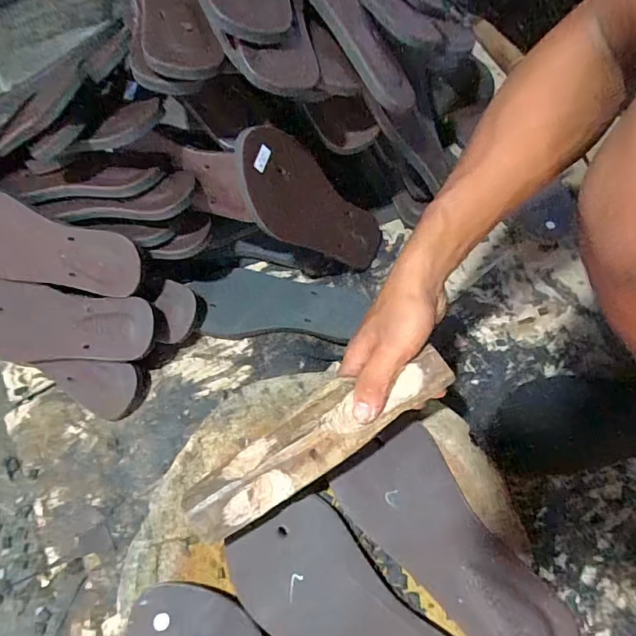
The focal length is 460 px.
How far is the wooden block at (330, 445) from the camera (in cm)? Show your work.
Edges: (187, 522), (440, 354)
Real size ~ 24.9 cm
Size in the image = sqrt((440 - 187)**2 + (522 - 354)**2) = 304 px
Depth = focal length * real size / size in the image = 460 * 24.9 / 304 = 37.7 cm
